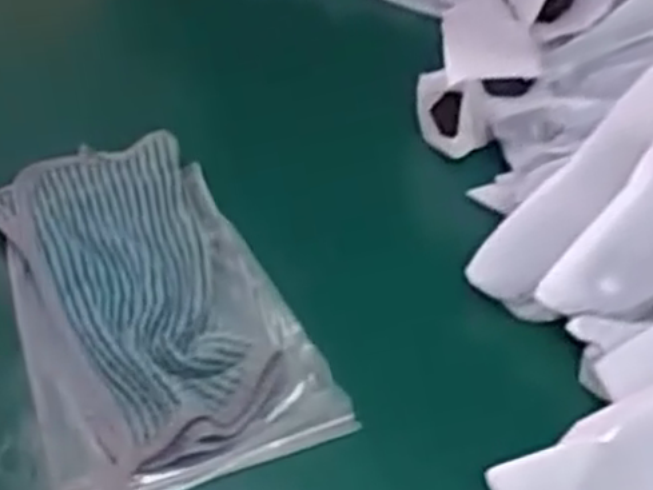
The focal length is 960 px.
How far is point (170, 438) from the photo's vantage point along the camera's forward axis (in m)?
0.442

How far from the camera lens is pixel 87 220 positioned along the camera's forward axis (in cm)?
52.8

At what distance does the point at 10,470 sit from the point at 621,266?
1.018 ft

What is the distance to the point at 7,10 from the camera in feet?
5.054

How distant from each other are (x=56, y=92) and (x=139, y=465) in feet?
4.272

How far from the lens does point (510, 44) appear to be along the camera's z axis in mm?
590

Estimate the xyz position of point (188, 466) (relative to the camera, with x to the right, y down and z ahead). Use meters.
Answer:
(-0.065, 0.104, 0.440)

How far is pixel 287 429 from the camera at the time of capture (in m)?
0.458

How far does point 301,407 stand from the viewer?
46.4cm

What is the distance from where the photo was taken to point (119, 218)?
1.745 feet

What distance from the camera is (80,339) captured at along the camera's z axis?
0.478 m

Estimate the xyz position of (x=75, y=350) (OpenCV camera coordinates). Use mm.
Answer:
(-130, 54, 478)

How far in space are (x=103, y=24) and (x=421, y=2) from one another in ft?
3.253

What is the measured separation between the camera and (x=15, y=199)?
1.757 feet

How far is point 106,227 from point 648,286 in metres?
0.276

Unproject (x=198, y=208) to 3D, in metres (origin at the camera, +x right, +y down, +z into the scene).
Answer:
(-0.075, -0.020, 0.548)

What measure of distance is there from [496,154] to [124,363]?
26.2cm

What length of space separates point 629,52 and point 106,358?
13.96 inches
